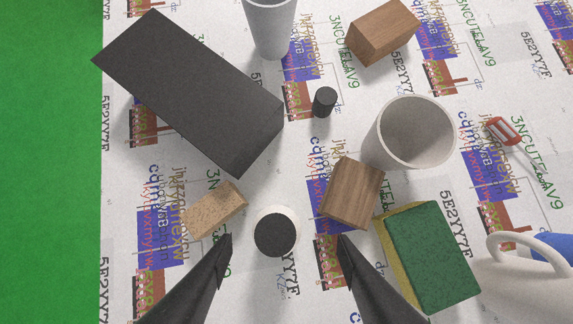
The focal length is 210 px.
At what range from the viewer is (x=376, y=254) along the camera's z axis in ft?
0.814

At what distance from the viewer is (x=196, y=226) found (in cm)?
21.6

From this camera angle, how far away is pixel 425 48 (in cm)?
31.5

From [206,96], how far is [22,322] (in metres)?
1.578

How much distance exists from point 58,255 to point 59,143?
59.5 cm

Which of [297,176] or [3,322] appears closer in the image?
[297,176]

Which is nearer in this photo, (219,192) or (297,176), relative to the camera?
(219,192)

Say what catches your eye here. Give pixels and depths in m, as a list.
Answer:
- cylinder (324, 102): 0.253 m
- block (352, 193): 0.222 m
- cup (409, 135): 0.256 m
- box (213, 210): 0.220 m
- sponge (426, 256): 0.213 m
- bottle (276, 231): 0.147 m

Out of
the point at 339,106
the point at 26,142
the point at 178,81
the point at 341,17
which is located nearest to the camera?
the point at 178,81

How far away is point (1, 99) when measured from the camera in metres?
1.208

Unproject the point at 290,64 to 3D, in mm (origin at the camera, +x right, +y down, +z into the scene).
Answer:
(5, -144, 305)

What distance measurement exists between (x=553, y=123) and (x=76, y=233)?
5.491 ft

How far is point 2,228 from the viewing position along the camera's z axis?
1.049 meters

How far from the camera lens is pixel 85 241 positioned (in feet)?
3.415

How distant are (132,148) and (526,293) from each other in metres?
0.451

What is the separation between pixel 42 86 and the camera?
48.44 inches

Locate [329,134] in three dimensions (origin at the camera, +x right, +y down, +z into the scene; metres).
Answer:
(0.058, -0.037, 0.282)

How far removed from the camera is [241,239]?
0.818ft
